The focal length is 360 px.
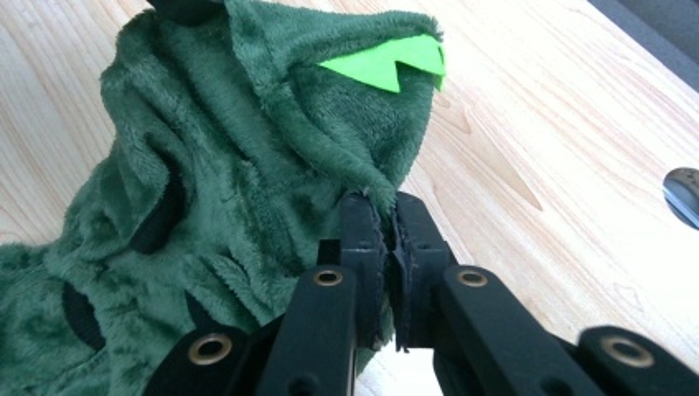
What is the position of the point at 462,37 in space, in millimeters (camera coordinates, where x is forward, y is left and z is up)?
(291, -93, 131)

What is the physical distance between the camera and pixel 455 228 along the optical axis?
0.231m

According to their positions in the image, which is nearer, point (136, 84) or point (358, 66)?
point (358, 66)

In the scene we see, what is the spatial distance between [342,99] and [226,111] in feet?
0.190

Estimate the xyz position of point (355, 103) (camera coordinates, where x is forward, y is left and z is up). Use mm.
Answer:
(93, -2, 24)

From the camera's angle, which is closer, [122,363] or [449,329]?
[449,329]

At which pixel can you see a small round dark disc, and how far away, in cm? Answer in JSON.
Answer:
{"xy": [683, 192], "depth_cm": 25.5}

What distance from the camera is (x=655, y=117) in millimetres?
277

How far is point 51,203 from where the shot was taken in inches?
8.46

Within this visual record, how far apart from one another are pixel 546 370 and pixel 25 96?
1.061 ft

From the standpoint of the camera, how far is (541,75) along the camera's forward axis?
0.284 metres

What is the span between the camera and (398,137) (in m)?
0.098

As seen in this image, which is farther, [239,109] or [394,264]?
[239,109]

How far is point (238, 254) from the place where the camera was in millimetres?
134

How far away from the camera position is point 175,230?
0.167m

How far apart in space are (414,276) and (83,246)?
0.593 ft

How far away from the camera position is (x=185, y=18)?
117 millimetres

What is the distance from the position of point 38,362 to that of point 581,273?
11.96 inches

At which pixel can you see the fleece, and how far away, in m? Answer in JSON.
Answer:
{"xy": [248, 165], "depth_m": 0.132}
